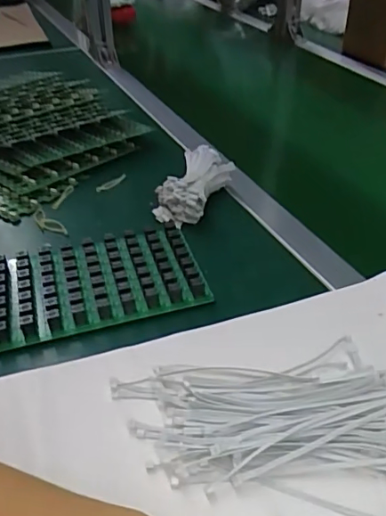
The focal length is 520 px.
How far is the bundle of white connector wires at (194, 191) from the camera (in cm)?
59.3
